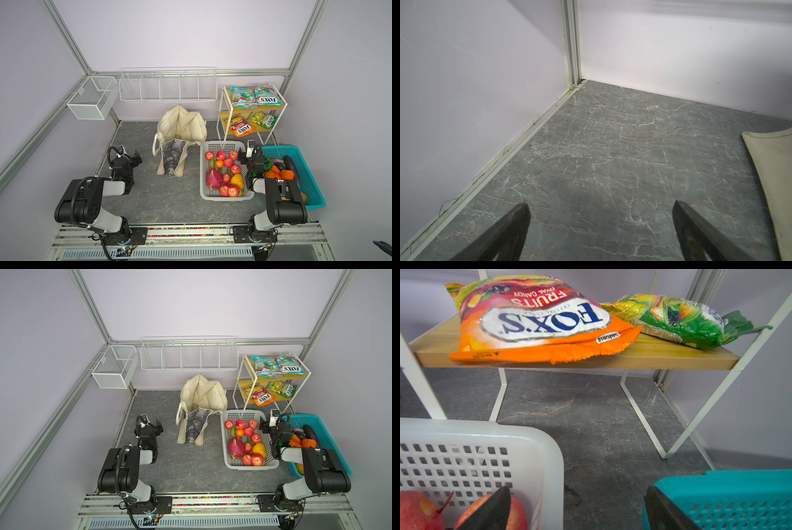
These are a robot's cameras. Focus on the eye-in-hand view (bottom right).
What's the approach-axis offset to the rack @ column 401, row 350 from the fingertips?
[A] 4.9 centimetres
[B] 2.0 centimetres
[C] 1.3 centimetres
[D] 3.2 centimetres
[A]
How far do I need to slide sideways to line up with the teal basket @ column 741, row 477?
[A] left 12.9 centimetres
[B] right 12.9 centimetres
[B]
Is the gripper going to be short of the teal basket @ column 741, row 477 even after moving 5 centimetres in the direction it points?
[A] No
[B] Yes
[A]
Along the approach axis only, how far from the fingertips to the white basket @ column 471, row 430?
[A] 13.8 centimetres
[B] 8.6 centimetres
[C] 3.3 centimetres
[D] 5.4 centimetres
[D]
